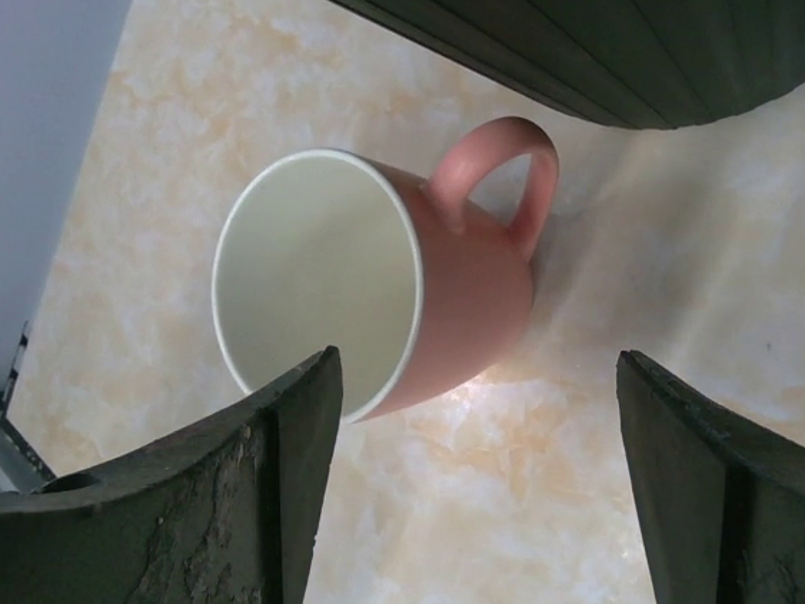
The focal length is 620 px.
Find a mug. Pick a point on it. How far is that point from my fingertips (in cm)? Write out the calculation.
Where the fingertips would meet: pixel (478, 364), depth ≈ 14.9 cm
Mug: pixel (366, 266), depth ≈ 24.1 cm
Forward = object depth - fingertip depth = 24.1 - 14.9 = 9.2 cm
Right of the fingertips ≈ -4.6 cm
Down from the fingertips ≈ -2.5 cm
Straight-line distance = sqrt(forward^2 + right^2 + down^2) = sqrt(9.2^2 + (-4.6)^2 + (-2.5)^2) = 10.6 cm
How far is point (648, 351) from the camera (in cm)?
23.8
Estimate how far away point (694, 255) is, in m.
0.230
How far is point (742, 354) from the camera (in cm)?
22.2
